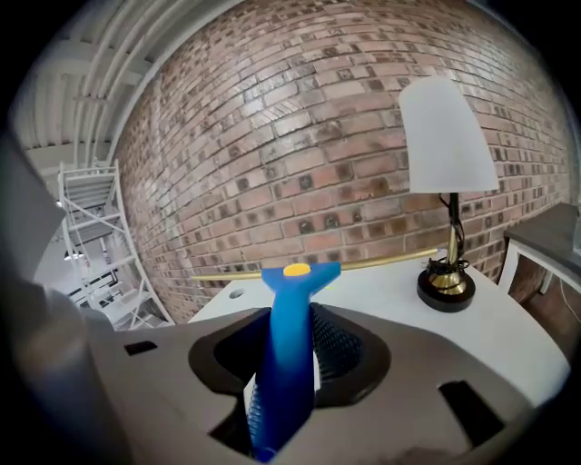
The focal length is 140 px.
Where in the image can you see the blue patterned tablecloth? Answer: Blue patterned tablecloth not visible
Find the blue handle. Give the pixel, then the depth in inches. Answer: <290, 350>, 2.8in
